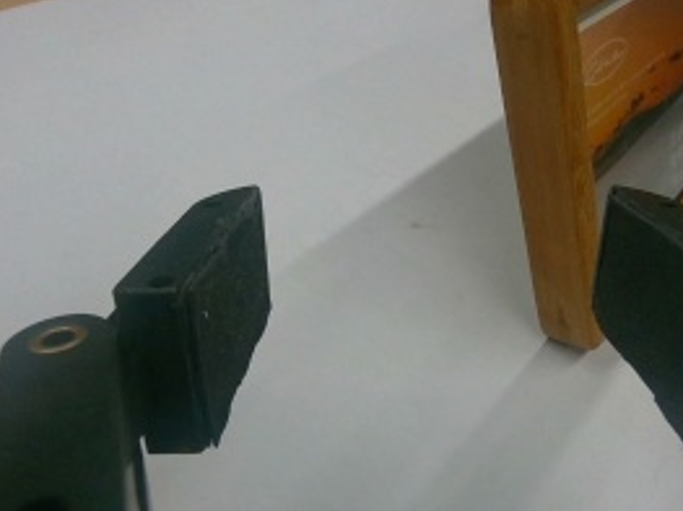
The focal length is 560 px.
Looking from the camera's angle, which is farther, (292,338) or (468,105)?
(468,105)

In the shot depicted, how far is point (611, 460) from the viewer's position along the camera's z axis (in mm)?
165

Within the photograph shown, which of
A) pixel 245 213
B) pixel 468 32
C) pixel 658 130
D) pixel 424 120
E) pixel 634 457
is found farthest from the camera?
pixel 468 32

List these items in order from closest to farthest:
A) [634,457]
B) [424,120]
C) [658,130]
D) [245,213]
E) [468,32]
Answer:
[245,213] < [634,457] < [658,130] < [424,120] < [468,32]

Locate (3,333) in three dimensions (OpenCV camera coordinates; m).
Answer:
(-0.111, 0.026, 0.196)

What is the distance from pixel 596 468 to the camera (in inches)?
6.42

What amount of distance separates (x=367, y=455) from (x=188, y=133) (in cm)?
18.3

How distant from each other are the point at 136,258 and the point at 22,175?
78mm

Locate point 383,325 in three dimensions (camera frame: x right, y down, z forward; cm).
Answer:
(1.5, 2.5, 20.0)

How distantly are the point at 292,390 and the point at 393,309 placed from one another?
4.8 centimetres

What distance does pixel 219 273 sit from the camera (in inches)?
3.27

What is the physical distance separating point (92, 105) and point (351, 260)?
0.553 feet

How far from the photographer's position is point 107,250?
224mm

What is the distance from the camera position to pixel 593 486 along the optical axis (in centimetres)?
16.0

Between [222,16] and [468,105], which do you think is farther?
[222,16]

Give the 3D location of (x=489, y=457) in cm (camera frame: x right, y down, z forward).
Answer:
(4.5, 6.1, 16.6)

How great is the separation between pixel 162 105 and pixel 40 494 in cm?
27.0

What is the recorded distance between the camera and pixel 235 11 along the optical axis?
1.268 feet

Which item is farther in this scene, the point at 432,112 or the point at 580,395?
the point at 432,112

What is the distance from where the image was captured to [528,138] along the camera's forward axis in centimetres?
16.2

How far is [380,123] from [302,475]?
0.188m

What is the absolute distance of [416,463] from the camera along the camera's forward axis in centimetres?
16.5

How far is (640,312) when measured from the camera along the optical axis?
0.089 metres
